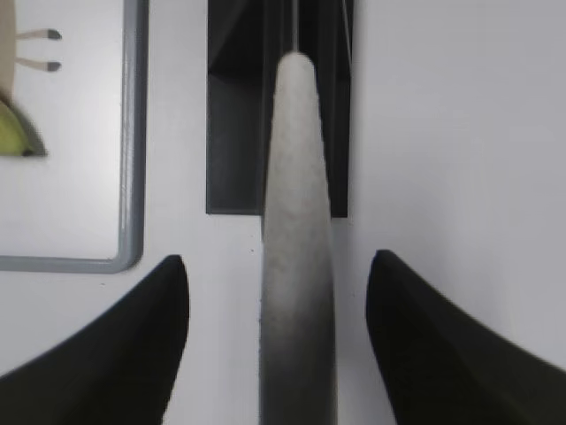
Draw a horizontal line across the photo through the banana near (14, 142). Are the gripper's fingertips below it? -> yes
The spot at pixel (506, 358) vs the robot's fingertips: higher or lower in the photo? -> lower
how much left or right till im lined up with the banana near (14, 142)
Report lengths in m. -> left 0.124 meters
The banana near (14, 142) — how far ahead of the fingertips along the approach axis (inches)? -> approximately 4.1 inches
